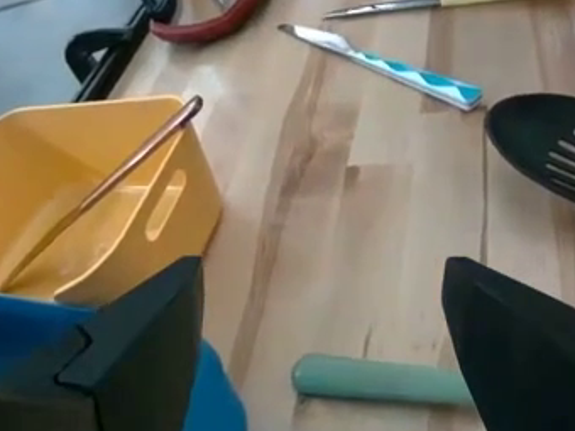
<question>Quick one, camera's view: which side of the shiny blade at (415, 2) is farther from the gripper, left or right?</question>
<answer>Right</answer>
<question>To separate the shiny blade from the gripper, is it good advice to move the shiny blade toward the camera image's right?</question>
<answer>Yes</answer>
